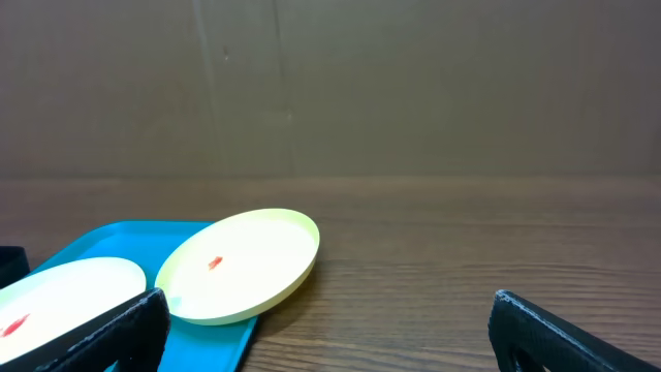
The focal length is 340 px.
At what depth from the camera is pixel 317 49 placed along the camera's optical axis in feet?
1.816

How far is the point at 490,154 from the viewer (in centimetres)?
57.3

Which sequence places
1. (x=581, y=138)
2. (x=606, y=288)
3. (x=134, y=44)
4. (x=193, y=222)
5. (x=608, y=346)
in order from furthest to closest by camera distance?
(x=134, y=44), (x=581, y=138), (x=193, y=222), (x=606, y=288), (x=608, y=346)

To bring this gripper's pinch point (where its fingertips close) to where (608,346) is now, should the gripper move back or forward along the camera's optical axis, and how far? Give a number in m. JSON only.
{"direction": "back", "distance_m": 0.033}

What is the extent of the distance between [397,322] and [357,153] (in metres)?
0.356

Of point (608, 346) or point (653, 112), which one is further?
point (653, 112)

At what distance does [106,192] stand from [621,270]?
0.803m

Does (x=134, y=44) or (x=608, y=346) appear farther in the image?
(x=134, y=44)

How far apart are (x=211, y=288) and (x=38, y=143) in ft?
2.170

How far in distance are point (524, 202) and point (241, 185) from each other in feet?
1.560

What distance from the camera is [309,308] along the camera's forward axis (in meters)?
0.338

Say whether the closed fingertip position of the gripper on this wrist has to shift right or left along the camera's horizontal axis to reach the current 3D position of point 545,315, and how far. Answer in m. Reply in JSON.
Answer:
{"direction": "right", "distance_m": 0.049}

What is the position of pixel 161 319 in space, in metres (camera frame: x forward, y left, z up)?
(0.092, 0.046, -0.037)

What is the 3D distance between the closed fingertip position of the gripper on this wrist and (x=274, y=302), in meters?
0.233

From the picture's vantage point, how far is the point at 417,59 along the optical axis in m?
0.532

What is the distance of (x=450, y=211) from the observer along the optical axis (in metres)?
0.486

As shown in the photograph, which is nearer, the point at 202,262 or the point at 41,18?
the point at 202,262

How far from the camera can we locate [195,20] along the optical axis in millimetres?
567

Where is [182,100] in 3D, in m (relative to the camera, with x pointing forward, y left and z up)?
(0.631, 0.274, 0.159)

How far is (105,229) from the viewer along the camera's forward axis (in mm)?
486

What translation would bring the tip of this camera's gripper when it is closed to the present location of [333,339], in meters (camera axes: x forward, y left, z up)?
(0.207, -0.005, -0.105)

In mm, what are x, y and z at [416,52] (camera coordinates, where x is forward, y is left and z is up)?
(528, -141, 209)

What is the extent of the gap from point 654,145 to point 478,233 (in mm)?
349

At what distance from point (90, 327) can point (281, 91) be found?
560 mm

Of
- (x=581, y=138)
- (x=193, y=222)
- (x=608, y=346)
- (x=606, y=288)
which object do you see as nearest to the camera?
(x=608, y=346)

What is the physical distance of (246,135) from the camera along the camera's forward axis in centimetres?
63.9

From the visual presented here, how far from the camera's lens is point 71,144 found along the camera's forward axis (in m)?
0.716
